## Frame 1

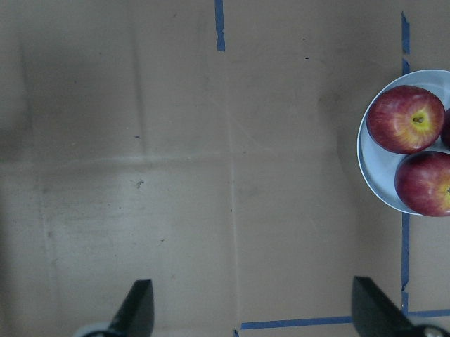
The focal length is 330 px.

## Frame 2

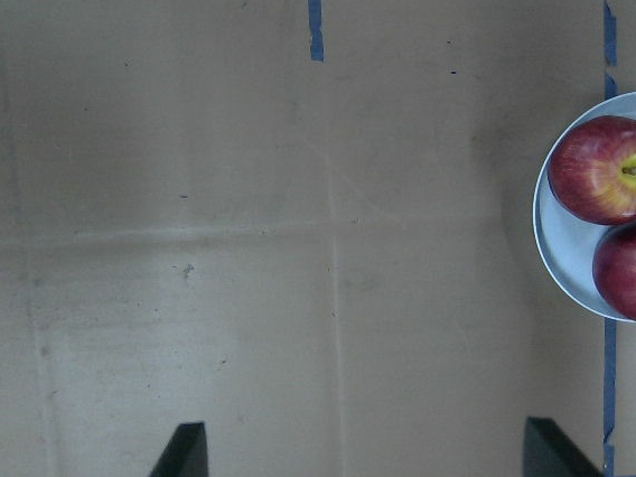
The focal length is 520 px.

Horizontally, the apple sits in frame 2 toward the right.
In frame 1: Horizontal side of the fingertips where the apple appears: right
